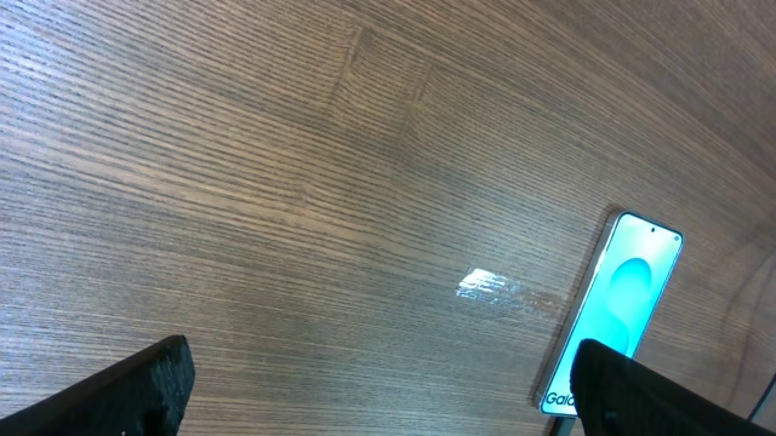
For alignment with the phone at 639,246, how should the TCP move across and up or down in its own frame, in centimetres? 16.5 cm right, then 5.7 cm down
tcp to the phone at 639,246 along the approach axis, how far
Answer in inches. ~6.0 in
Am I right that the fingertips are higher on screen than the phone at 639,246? no
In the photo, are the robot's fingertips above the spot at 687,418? yes
